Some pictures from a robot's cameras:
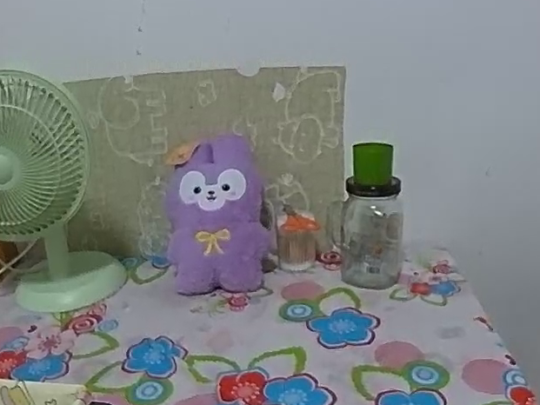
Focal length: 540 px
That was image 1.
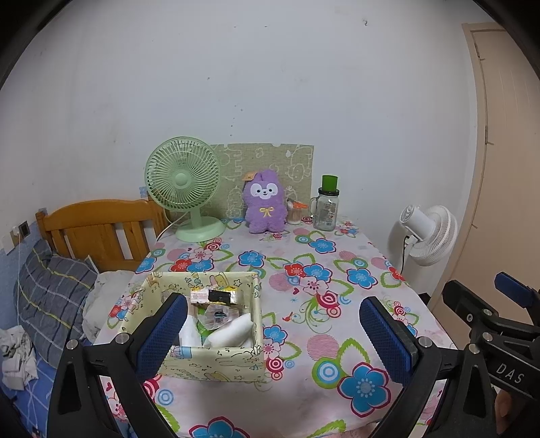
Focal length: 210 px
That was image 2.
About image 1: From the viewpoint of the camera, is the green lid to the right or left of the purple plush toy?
right
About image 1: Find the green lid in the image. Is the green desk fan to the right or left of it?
left
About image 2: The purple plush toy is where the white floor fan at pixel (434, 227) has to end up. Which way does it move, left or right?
left
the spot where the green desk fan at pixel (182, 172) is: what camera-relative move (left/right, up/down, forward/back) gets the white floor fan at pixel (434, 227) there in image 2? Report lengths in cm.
left by 92.2 cm, up by 12.7 cm, back by 20.5 cm
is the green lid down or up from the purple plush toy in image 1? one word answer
up
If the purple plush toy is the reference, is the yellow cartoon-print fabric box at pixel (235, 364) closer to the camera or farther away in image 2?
closer
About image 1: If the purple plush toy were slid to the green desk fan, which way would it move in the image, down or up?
up
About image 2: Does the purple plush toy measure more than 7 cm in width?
yes
